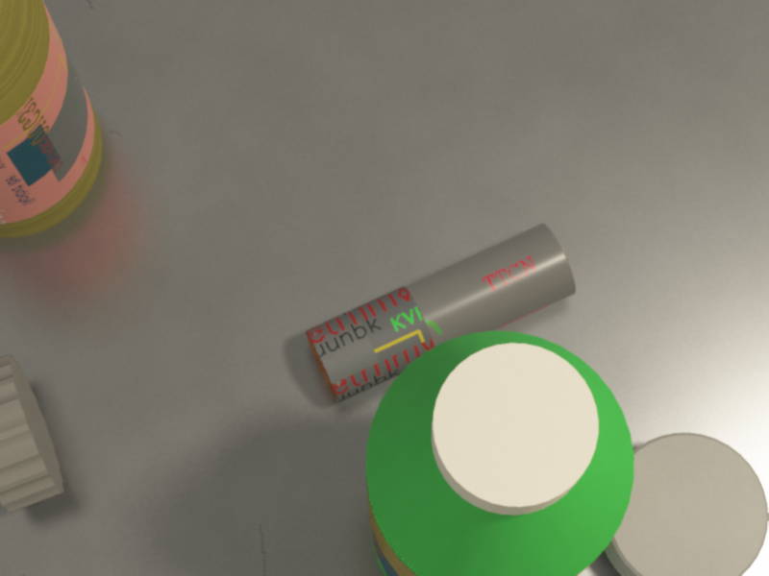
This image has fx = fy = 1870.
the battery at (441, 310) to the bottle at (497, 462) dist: 0.151 metres.
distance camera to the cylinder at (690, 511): 0.474 metres.
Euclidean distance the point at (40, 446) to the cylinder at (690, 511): 0.165 metres.
